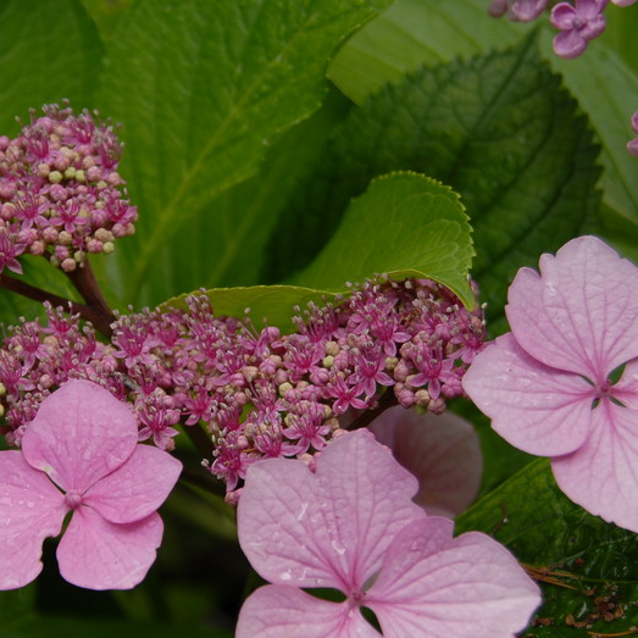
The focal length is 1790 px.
- Could you estimate how far the green leaf near <466, 153> is from the camera, in centimeters?
- The camera is 32.5 centimetres from the green leaf near <466, 153>.
- Length of the straight line joining the cluster of tiny flower bud near <227, 372> and the green leaf near <466, 153>, in centimeters?
- About 8.2 centimetres apart.
